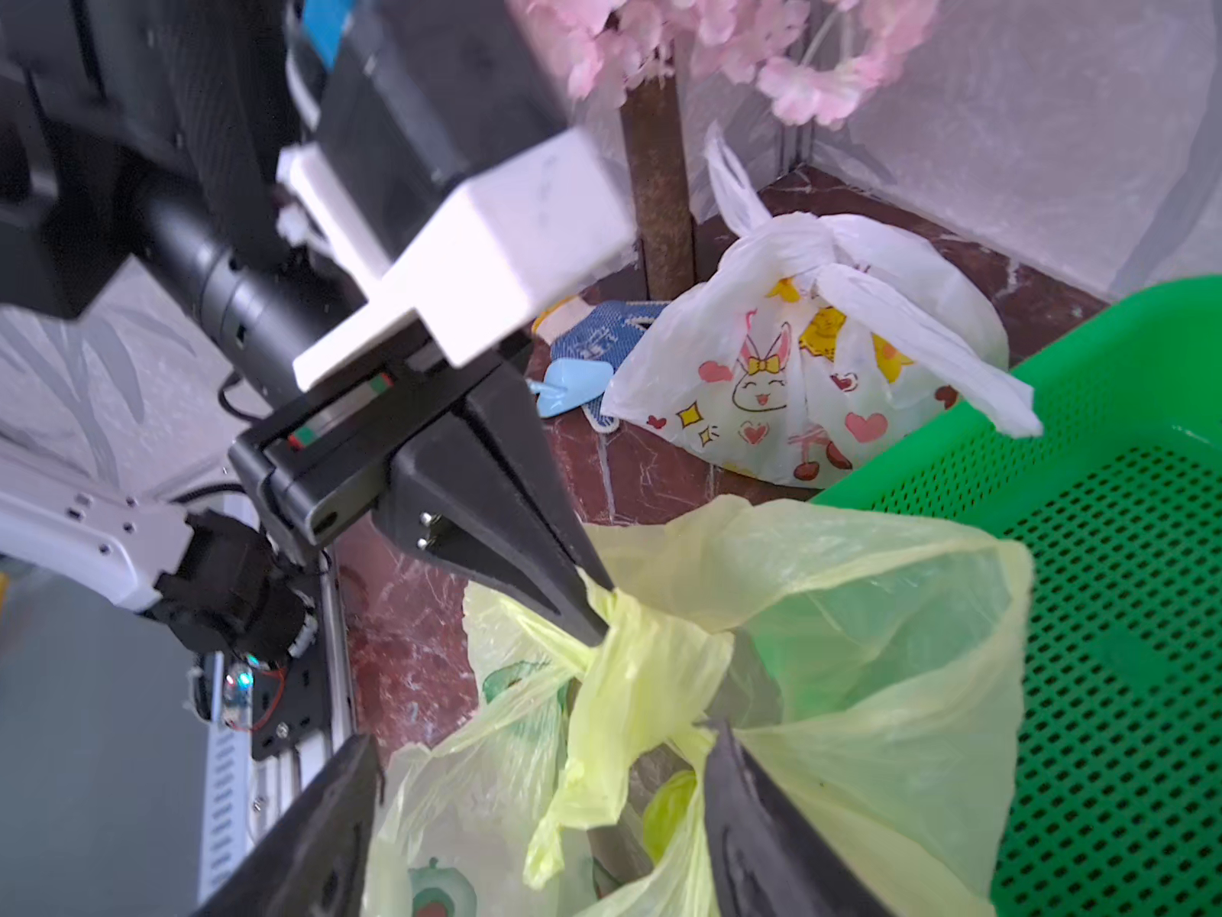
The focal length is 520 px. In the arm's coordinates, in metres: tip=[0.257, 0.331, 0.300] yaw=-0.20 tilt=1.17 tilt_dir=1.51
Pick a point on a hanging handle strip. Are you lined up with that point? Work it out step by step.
Hanging handle strip: at (605, 762)
Spot straight below the gripper: (607, 808)
Offset right in the image ≈ 0.001 m
Offset up in the image ≈ 0.009 m
Image right, in the arm's axes = (cos(yaw), sin(yaw)) = (cos(-0.20), sin(-0.20)) = (0.980, -0.199)
Image up, in the arm's axes = (-sin(yaw), cos(yaw)) = (0.199, 0.980)
Move = offset right * image right + offset up * image up = 0.001 * (0.980, -0.199) + 0.009 * (0.199, 0.980) = (0.003, 0.009) m
Target = tip + move = (0.257, 0.331) + (0.003, 0.009) = (0.260, 0.340) m
Distance to move = sqrt(0.003^2 + 0.009^2) = 0.009 m
Lined up (within 0.02 m)? 0.009 < 0.02, so yes
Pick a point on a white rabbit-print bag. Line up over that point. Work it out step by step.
White rabbit-print bag: at (804, 374)
Spot straight below the gripper: (607, 808)
Offset right in the image ≈ 0.140 m
Offset up in the image ≈ 0.267 m
Image right, in the arm's axes = (cos(yaw), sin(yaw)) = (cos(-0.20), sin(-0.20)) = (0.980, -0.199)
Image up, in the arm's axes = (-sin(yaw), cos(yaw)) = (0.199, 0.980)
Move = offset right * image right + offset up * image up = 0.140 * (0.980, -0.199) + 0.267 * (0.199, 0.980) = (0.190, 0.234) m
Target = tip + move = (0.257, 0.331) + (0.190, 0.234) = (0.447, 0.565) m
Distance to move = sqrt(0.190^2 + 0.234^2) = 0.301 m
Already lined up (within 0.02 m)? 0.301 >= 0.02, so no
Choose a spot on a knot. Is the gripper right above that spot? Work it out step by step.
Knot: at (813, 253)
Spot straight below the gripper: (607, 808)
Offset right in the image ≈ 0.150 m
Offset up in the image ≈ 0.302 m
Image right, in the arm's axes = (cos(yaw), sin(yaw)) = (cos(-0.20), sin(-0.20)) = (0.980, -0.199)
Image up, in the arm's axes = (-sin(yaw), cos(yaw)) = (0.199, 0.980)
Move = offset right * image right + offset up * image up = 0.150 * (0.980, -0.199) + 0.302 * (0.199, 0.980) = (0.207, 0.266) m
Target = tip + move = (0.257, 0.331) + (0.207, 0.266) = (0.464, 0.597) m
Distance to move = sqrt(0.207^2 + 0.266^2) = 0.337 m
Lined up (within 0.02 m)? 0.337 >= 0.02, so no
